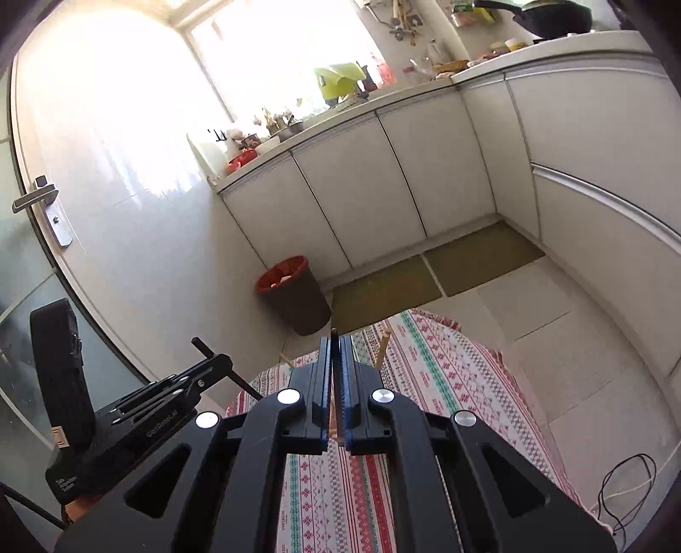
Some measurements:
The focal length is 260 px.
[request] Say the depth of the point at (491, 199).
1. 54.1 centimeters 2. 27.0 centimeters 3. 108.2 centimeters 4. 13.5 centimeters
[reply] 3. 108.2 centimeters
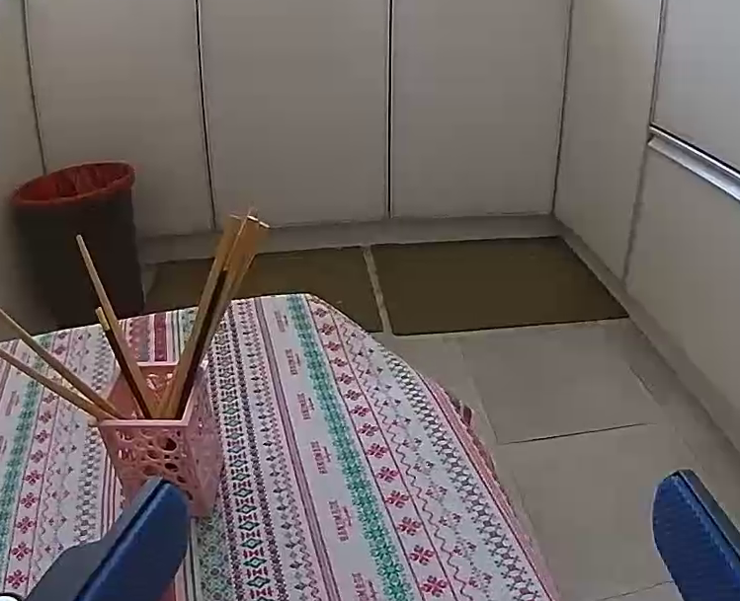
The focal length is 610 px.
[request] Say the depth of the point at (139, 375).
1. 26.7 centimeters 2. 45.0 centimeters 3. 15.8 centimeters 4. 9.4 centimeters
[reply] 2. 45.0 centimeters
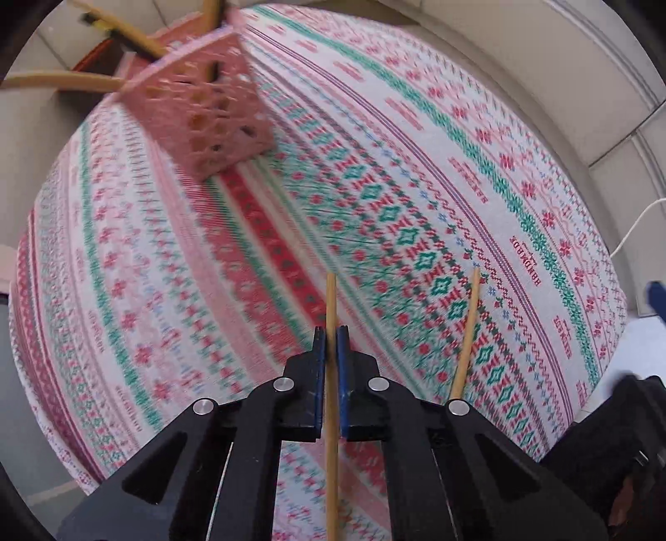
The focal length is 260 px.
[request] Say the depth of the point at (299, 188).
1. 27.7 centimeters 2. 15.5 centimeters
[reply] 2. 15.5 centimeters
